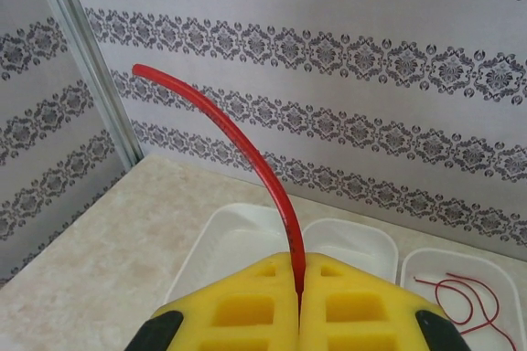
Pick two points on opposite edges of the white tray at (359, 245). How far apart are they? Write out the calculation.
Physical size ≈ 16.0 cm
Edges: (306, 227), (397, 260)
Size in the image = √((397 − 306)² + (260 − 227)²) = 97 px
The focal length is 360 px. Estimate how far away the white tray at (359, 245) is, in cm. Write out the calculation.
Distance = focal length × physical size ÷ size in the image = 360 × 16.0 ÷ 97 = 59.4 cm
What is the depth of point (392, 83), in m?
0.54
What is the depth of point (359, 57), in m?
0.53
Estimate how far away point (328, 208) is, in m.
0.74
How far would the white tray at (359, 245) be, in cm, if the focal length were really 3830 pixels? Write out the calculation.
Distance = focal length × physical size ÷ size in the image = 3830 × 16.0 ÷ 97 = 631.8 cm
